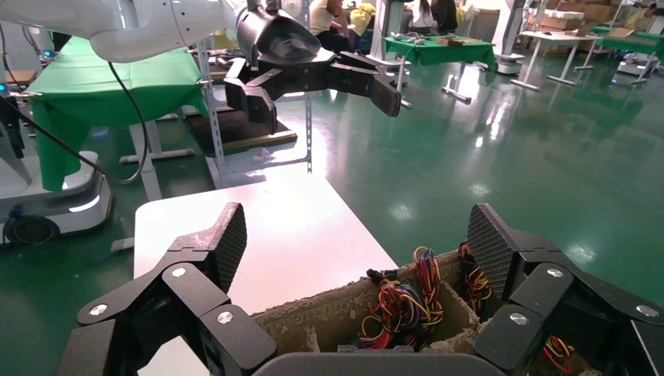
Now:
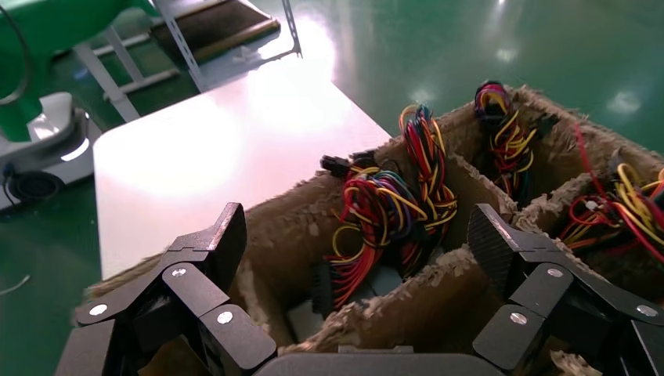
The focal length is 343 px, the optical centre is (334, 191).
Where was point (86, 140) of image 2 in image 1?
[97, 197]
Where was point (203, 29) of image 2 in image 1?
[233, 126]
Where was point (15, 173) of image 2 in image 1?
[19, 215]
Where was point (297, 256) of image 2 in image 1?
[337, 331]
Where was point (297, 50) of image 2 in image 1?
[308, 160]
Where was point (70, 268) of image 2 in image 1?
[40, 319]
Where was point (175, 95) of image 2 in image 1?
[186, 172]
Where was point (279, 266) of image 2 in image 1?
[324, 336]
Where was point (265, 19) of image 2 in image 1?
[286, 130]
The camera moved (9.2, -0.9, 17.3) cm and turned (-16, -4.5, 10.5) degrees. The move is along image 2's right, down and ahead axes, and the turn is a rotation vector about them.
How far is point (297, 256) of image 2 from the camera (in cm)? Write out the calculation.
Match in image 1: (337, 331)
Lens distortion: small
Without the rotation = (337, 331) rotated by (16, 4.5, -10.5) degrees = (378, 224)
Parallax in x = 378 - 297 = 81 px
Pixels from centre = 378 - 334 = 44 px
Depth = (focal length × move right - pixels from centre × move ahead) / parallax = (343 × 9.2 - 44 × 17.3) / 81 = (3155.6 - 761.2) / 81 = 2394.4 / 81 = 29.6 cm
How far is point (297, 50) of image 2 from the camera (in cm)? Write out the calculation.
Match in image 1: (308, 160)
Lens distortion: small
Without the rotation = (308, 160) rotated by (16, 4.5, -10.5) degrees = (319, 62)
Parallax in x = 319 - 297 = 22 px
Pixels from centre = 319 - 334 = -15 px
Depth = (focal length × move right - pixels from centre × move ahead) / parallax = (343 × 9.2 - (-15) × 17.3) / 22 = (3155.6 - (-259.5)) / 22 = 3415.1 / 22 = 155.2 cm
